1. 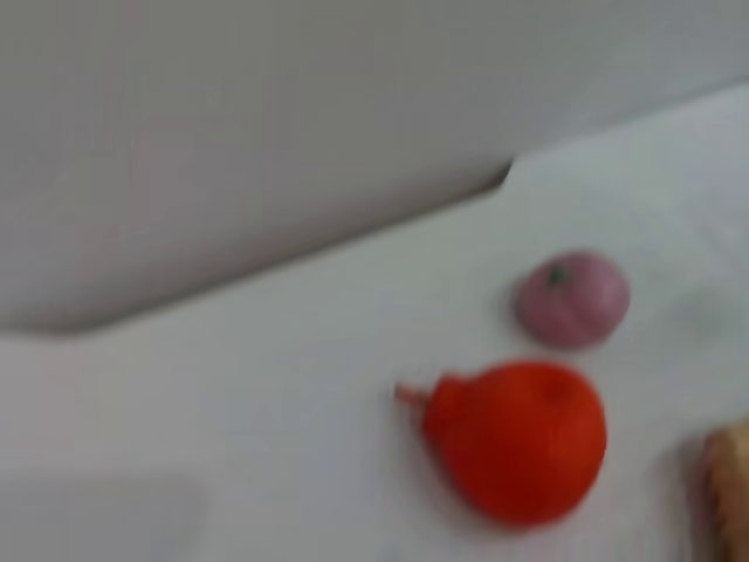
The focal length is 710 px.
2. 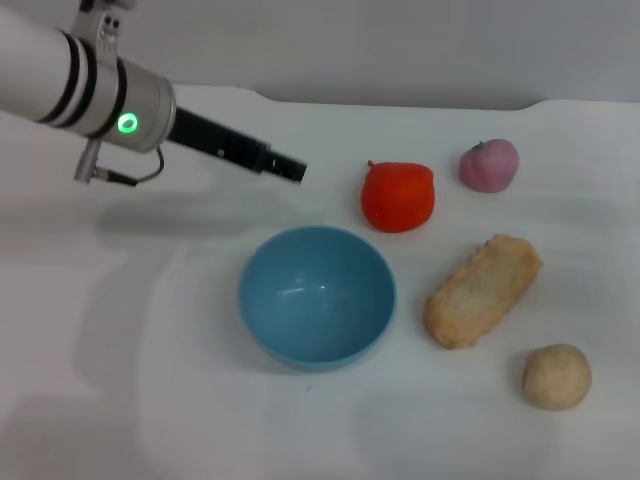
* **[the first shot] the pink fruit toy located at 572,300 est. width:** 7cm
